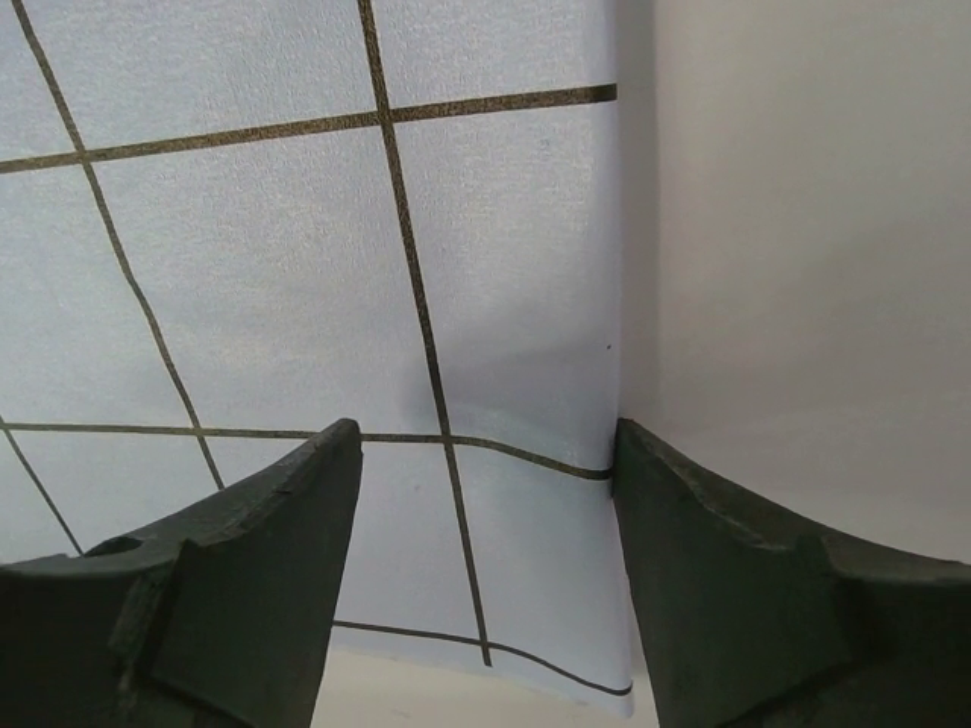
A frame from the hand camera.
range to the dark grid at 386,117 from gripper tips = 0.076m.
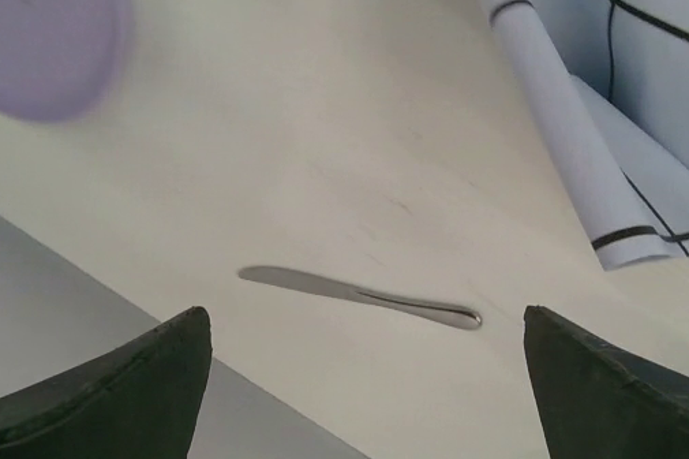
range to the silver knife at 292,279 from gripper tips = 0.265m.
